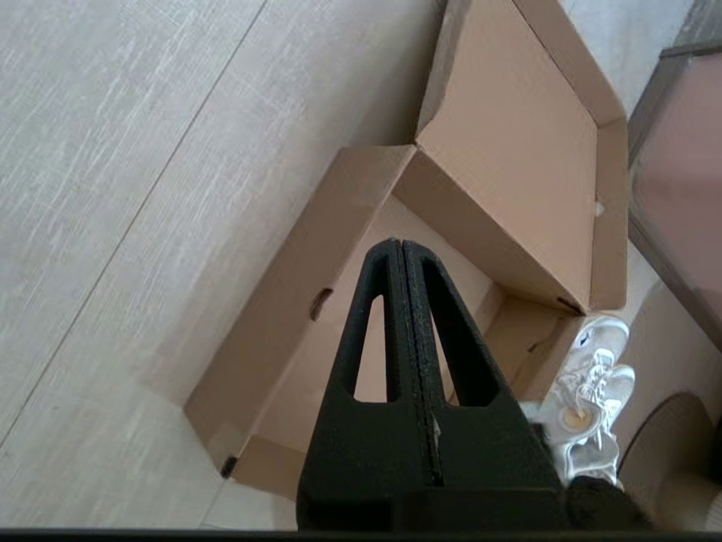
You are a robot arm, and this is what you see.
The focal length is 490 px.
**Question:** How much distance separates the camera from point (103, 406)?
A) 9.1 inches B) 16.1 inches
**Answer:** B

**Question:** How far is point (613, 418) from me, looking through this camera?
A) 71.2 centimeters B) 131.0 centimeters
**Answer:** A

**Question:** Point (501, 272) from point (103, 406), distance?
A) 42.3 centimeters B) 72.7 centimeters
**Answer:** A

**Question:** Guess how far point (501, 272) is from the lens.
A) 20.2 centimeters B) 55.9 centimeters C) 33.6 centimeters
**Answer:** B

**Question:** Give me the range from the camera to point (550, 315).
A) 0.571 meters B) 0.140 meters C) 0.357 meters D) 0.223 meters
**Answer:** A

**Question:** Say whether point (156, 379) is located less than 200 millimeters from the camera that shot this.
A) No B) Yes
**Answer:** A

